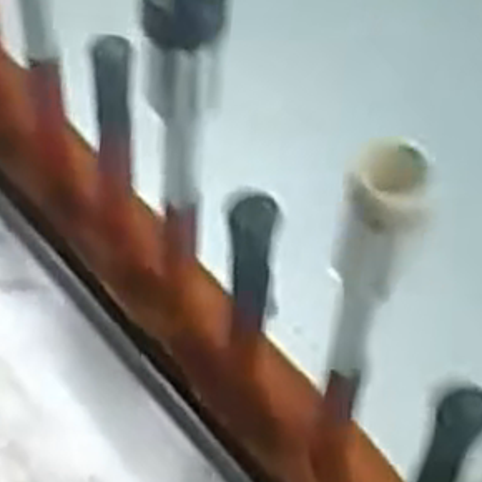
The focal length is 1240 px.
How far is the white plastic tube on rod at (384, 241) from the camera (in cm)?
42.9
